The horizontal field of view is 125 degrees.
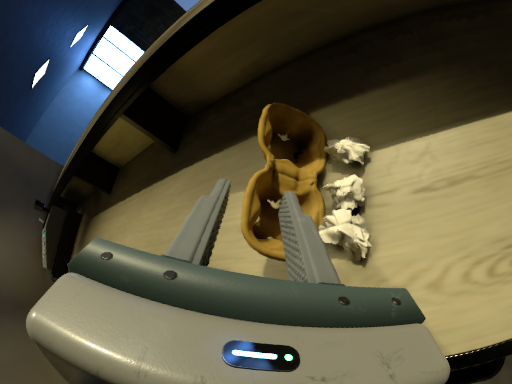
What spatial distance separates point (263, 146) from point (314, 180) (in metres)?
0.07

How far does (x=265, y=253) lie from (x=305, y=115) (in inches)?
8.05

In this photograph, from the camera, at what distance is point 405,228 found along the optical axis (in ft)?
0.69

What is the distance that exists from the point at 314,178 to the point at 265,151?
0.229 ft

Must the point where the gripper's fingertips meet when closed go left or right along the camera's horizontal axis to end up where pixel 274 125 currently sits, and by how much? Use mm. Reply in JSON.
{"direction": "right", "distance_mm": 27}

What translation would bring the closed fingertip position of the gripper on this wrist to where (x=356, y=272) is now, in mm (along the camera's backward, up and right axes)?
(-15, -80, 107)

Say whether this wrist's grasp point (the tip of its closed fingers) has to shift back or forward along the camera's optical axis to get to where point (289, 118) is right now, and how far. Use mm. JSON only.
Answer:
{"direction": "forward", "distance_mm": 109}

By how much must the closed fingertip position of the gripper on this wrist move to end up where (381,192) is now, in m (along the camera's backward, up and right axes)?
(-0.035, 0.005, 0.145)

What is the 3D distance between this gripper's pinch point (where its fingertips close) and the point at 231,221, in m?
0.17

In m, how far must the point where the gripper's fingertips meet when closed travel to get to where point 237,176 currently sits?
0.20

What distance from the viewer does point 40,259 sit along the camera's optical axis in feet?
3.46

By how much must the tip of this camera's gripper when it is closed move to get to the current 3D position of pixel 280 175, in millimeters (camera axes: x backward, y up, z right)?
(-76, 25, 30)

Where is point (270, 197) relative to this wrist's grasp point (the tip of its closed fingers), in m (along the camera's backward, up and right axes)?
(-0.080, -0.002, 0.018)

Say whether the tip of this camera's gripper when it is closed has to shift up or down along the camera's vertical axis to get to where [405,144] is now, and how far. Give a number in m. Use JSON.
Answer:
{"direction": "up", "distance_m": 0.064}

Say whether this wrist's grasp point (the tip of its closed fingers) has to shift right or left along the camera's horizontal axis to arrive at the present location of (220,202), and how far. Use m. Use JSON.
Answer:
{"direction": "left", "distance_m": 0.023}

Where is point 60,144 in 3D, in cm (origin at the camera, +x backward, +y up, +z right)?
(-666.2, 181.4, -746.5)

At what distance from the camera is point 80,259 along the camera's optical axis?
2.38 inches

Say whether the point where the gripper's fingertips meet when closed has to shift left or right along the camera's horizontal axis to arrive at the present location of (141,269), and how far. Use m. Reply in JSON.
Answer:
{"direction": "left", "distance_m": 0.036}

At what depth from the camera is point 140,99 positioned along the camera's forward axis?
52.4 cm

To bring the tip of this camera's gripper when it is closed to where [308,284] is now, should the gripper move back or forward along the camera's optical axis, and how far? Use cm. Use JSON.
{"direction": "back", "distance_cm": 13.1}
